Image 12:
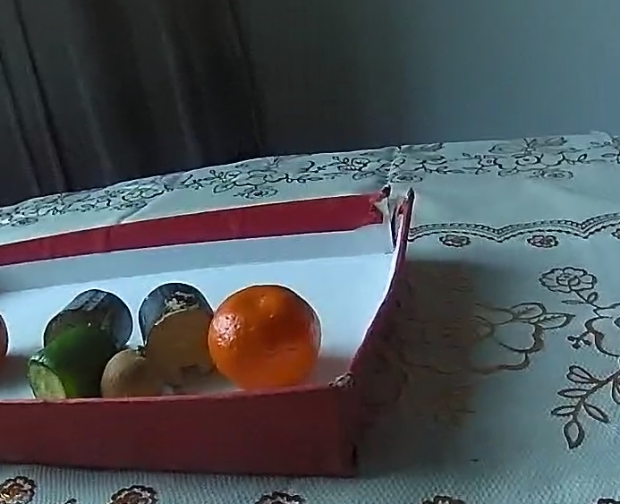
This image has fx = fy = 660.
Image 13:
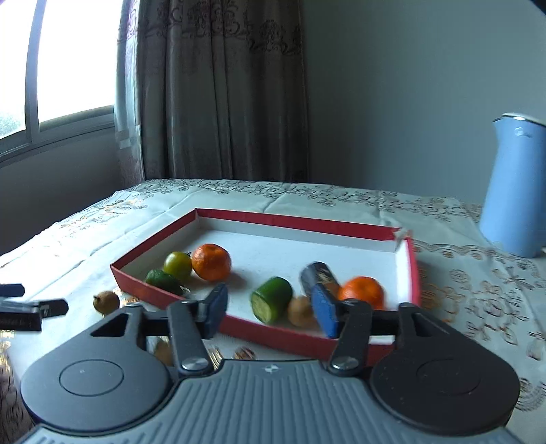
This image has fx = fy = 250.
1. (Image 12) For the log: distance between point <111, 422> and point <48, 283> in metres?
0.234 metres.
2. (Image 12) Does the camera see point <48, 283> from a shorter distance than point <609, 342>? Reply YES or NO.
NO.
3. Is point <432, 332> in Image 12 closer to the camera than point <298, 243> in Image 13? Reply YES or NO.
YES.
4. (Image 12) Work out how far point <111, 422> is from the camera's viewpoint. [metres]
0.214 metres.
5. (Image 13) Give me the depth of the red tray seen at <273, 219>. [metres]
0.364 metres.
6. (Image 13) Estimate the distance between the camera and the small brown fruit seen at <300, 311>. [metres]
0.207 metres.
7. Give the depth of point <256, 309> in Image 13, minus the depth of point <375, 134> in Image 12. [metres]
-1.066 metres.
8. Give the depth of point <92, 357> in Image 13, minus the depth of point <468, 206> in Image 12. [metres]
-0.400 metres.
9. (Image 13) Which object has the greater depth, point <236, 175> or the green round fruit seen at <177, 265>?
Point <236, 175>.
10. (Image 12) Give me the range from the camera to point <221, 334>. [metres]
0.252 metres.
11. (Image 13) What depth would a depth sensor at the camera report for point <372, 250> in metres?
0.318 metres.
